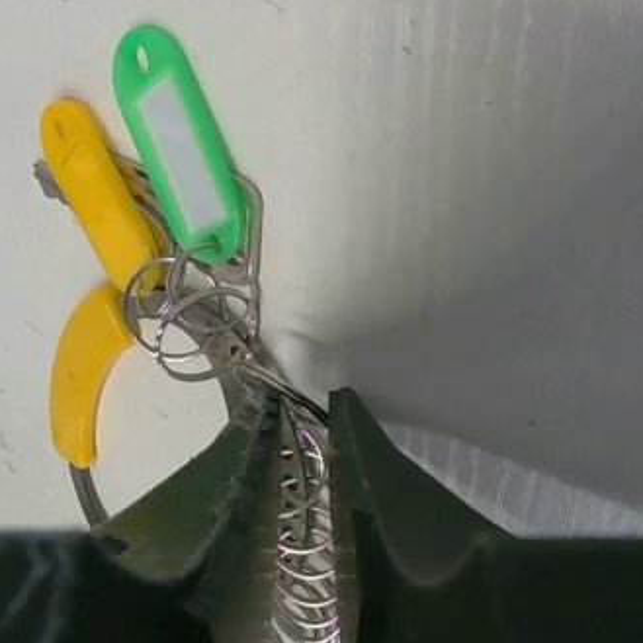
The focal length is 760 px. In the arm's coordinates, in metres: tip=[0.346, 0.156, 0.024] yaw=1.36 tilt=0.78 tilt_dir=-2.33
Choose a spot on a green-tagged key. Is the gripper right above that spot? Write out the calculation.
Green-tagged key: pixel (176, 133)
Where the gripper would land: (326, 385)
Offset right in the picture ≈ -0.036 m
Offset up in the picture ≈ 0.047 m
Picture right, in the arm's axes = (cos(yaw), sin(yaw)) = (cos(1.36), sin(1.36)) = (0.209, 0.978)
Picture up, in the arm's axes = (-sin(yaw), cos(yaw)) = (-0.978, 0.209)
Move = offset right × picture right + offset up × picture up = -0.036 × (0.209, 0.978) + 0.047 × (-0.978, 0.209) = (-0.053, -0.025) m
Goal = tip + move = (0.346, 0.156) + (-0.053, -0.025) = (0.293, 0.131) m
Length of the move = √((-0.053)² + (-0.025)²) = 0.059 m
Lined up (within 0.02 m)? 0.059 ≥ 0.02, so no
